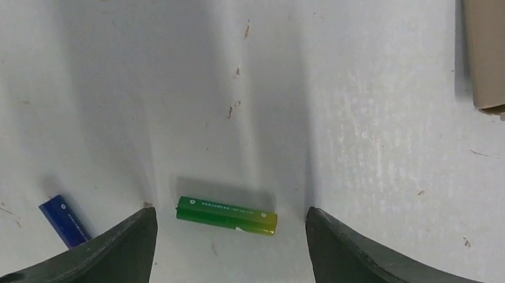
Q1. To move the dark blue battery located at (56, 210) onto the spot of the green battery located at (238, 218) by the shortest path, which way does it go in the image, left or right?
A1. right

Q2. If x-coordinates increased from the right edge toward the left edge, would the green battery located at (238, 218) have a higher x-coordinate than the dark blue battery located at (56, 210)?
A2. no

